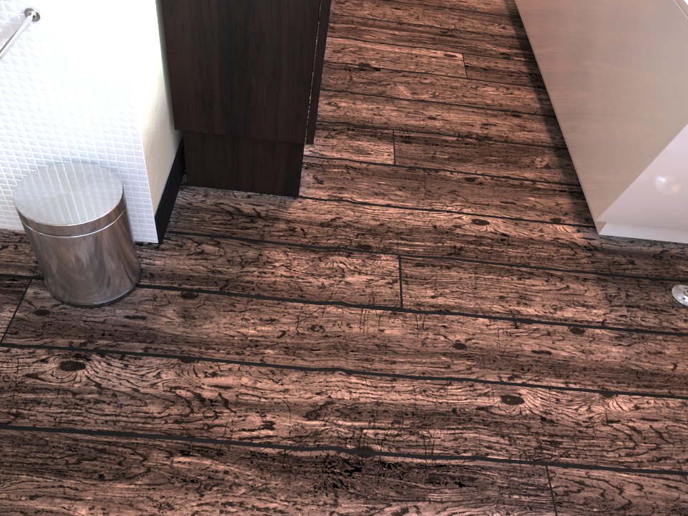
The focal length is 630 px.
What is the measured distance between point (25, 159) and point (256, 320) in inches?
25.1

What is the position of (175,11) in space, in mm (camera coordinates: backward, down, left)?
(-1428, -547, 374)

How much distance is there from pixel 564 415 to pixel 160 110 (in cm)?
120

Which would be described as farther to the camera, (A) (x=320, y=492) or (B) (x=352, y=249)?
(B) (x=352, y=249)

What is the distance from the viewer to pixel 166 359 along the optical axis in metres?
1.42

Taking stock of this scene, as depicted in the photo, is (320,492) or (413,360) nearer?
(320,492)

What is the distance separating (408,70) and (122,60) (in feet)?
4.77

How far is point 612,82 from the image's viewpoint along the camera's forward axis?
176 centimetres

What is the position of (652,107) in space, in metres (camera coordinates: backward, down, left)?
(-1.53, -0.36, -0.74)

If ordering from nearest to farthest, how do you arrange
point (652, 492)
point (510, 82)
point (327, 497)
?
point (327, 497) < point (652, 492) < point (510, 82)

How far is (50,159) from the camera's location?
1.45 metres

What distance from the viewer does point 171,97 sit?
5.45 feet

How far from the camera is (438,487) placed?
1297 millimetres

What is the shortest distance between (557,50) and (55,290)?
180cm

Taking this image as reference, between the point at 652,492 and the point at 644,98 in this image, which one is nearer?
the point at 652,492

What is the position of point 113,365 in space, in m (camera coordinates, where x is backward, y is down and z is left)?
(-1.39, 0.24, 0.51)

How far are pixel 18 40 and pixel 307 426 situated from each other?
955 mm

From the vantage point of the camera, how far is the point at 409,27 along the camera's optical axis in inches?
109

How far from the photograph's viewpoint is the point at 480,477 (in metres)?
1.32

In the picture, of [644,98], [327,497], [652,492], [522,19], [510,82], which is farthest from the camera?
[522,19]

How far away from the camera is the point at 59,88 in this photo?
51.2 inches

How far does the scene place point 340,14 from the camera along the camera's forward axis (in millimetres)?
2766

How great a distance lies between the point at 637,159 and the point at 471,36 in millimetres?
1401
